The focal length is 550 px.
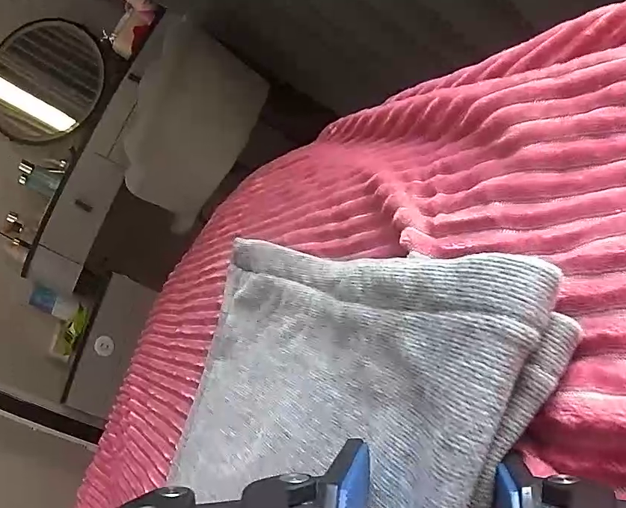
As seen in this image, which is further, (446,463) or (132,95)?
(132,95)

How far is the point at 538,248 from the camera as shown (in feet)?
0.600

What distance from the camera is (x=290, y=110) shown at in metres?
1.686

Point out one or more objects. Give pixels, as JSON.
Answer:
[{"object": "stacked leg cuffs", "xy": [394, 332]}]

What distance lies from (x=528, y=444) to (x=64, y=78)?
1961mm

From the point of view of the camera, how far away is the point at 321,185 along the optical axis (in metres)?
0.395

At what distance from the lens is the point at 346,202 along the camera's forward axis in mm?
340

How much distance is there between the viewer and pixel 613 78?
19.0 cm

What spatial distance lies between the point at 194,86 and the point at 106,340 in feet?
2.337

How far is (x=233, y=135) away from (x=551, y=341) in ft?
4.307

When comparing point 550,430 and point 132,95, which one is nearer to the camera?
point 550,430

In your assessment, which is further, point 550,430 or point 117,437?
point 117,437

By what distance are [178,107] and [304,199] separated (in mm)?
998

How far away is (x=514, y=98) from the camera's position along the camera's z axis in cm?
23.4

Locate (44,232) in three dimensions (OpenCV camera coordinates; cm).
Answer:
(-74.6, -7.7, 143.5)

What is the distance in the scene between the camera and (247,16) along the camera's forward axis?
1.382 metres

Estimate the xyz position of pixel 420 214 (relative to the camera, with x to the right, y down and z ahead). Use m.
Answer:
(0.050, -0.019, 0.259)

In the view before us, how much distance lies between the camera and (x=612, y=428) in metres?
0.118
